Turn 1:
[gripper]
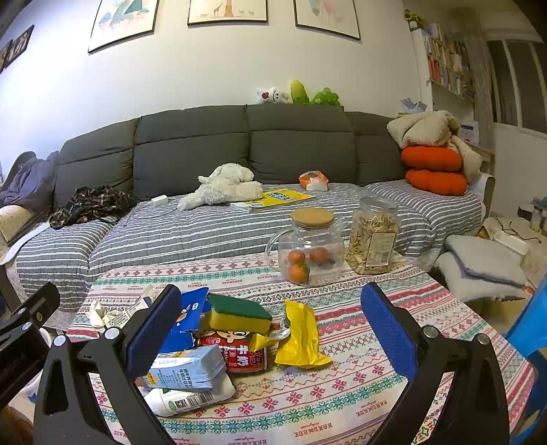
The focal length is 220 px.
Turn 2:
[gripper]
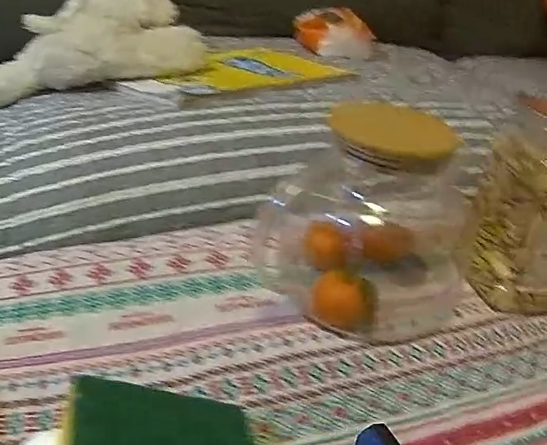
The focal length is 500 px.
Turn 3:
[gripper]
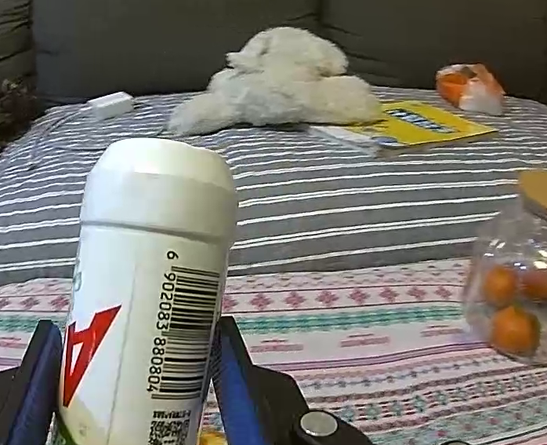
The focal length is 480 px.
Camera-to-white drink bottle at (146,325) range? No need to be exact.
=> About 9 cm
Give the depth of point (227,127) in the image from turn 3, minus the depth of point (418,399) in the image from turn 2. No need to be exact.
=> 37 cm
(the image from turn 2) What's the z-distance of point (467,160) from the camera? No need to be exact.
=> About 48 cm
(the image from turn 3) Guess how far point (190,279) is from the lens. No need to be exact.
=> About 10 cm
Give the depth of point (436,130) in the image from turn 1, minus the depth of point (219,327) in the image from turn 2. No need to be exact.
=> 52 cm
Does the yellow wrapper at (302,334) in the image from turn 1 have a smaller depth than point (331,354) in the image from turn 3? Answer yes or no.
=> Yes
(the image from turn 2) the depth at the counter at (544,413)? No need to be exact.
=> About 27 cm
